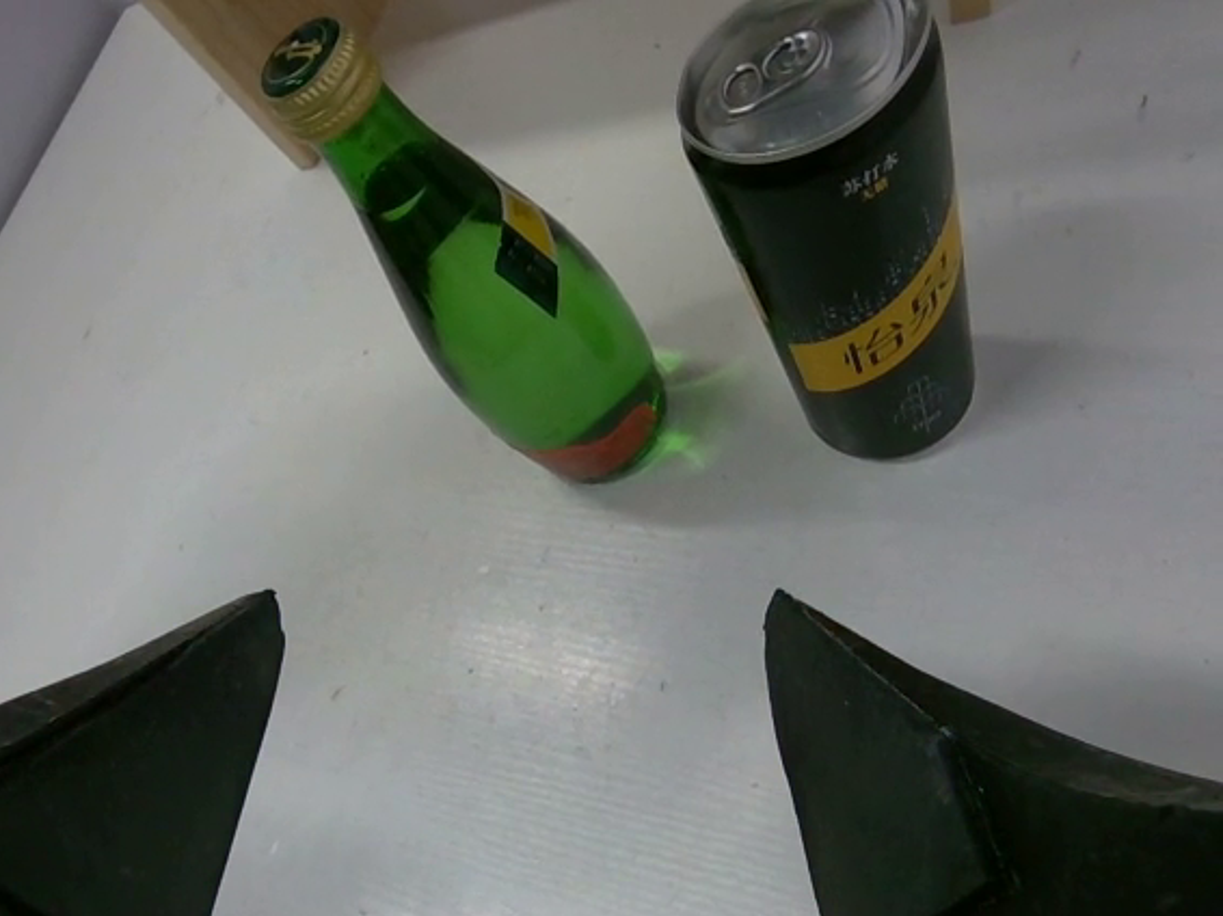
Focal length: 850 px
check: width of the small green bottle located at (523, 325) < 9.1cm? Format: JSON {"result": true}
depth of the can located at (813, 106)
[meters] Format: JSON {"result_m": 0.179}
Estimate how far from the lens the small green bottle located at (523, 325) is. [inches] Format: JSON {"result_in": 10.4}
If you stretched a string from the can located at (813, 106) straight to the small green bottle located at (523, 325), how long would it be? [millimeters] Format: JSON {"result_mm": 110}
